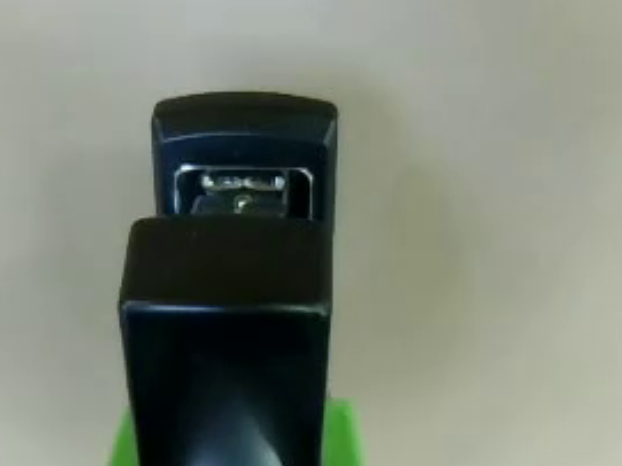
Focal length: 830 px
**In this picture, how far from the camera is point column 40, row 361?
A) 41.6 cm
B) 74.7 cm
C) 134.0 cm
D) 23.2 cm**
D)

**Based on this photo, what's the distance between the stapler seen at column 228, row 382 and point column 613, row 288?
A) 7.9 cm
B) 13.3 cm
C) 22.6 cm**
B)

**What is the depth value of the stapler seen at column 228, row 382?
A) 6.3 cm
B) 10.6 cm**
B)

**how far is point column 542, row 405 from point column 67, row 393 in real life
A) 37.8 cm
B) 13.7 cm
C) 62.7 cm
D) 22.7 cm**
B)

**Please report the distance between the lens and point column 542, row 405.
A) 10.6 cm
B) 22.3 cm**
B)

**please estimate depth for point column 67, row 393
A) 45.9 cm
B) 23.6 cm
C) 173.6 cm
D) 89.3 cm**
B)

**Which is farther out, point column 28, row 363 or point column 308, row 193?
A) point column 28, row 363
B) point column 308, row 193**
A)

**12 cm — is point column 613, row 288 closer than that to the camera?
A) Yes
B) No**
B)

